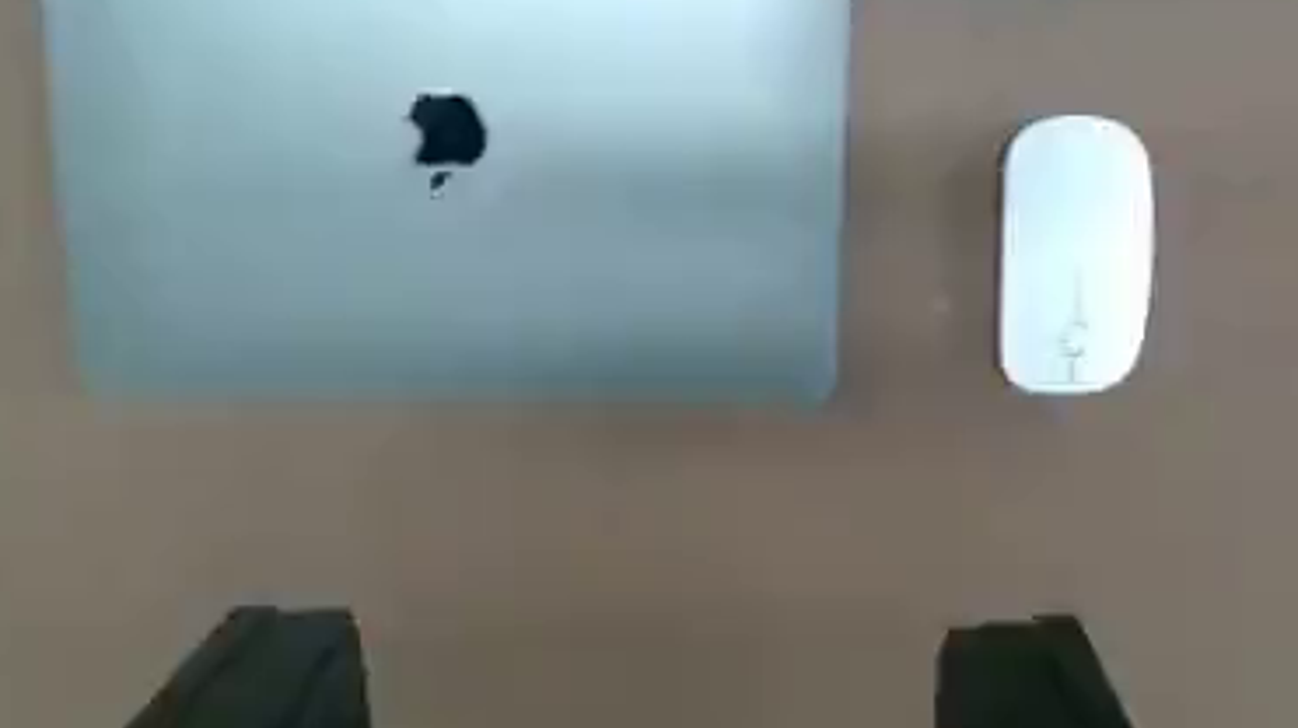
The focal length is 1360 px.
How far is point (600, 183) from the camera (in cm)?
52.6
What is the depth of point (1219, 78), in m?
0.532
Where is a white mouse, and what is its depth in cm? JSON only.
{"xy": [1075, 257], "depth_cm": 53.3}
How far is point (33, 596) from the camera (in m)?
0.559
